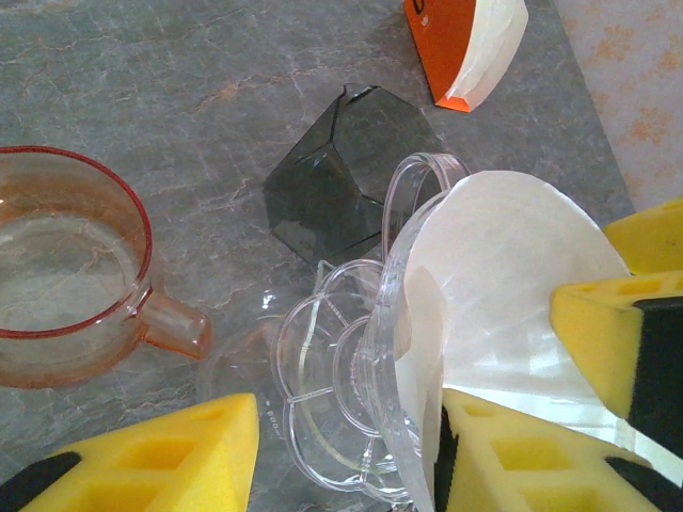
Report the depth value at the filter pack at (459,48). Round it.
0.38 m
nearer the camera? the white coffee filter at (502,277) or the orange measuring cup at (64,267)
The white coffee filter
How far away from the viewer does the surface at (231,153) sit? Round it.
0.30 m
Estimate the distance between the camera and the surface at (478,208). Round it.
0.12 m
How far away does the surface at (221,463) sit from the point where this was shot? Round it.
0.07 m
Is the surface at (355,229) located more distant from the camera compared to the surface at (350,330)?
Yes
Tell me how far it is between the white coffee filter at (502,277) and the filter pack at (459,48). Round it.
0.32 m
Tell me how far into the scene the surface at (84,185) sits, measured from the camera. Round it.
0.20 m
